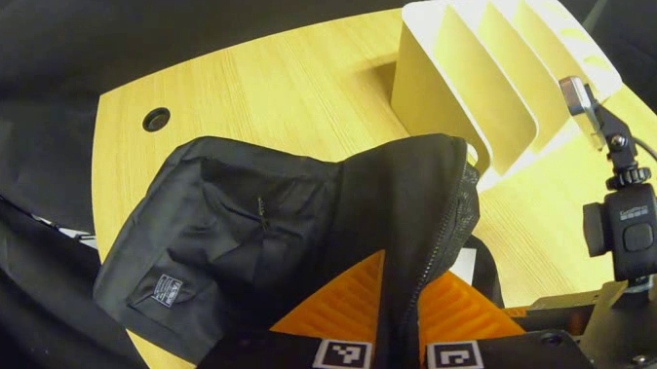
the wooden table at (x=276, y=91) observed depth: 53 cm
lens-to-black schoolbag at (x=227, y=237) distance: 35 cm
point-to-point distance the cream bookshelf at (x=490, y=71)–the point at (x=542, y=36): 16 cm
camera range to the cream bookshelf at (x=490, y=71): 32 cm
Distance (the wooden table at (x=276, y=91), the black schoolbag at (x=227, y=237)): 31 cm
